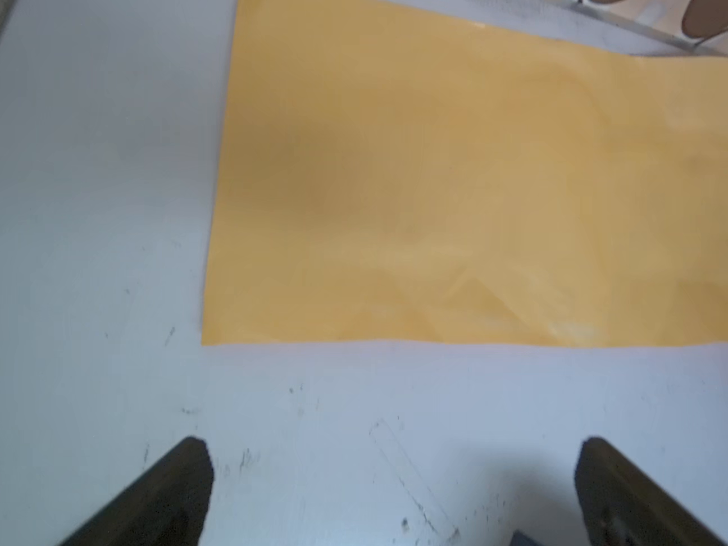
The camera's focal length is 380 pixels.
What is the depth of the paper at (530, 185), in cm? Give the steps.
True size ~ 27.4 cm
Edges: (529, 344), (531, 35)
Size in the image = sqrt((531 - 529)**2 + (344 - 35)**2) = 309 px
Distance from the camera = focal length * true size / size in the image = 380 * 27.4 / 309 = 33.7 cm
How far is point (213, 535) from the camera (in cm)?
22.0
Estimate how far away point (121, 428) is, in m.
0.223
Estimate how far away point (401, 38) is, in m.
0.336
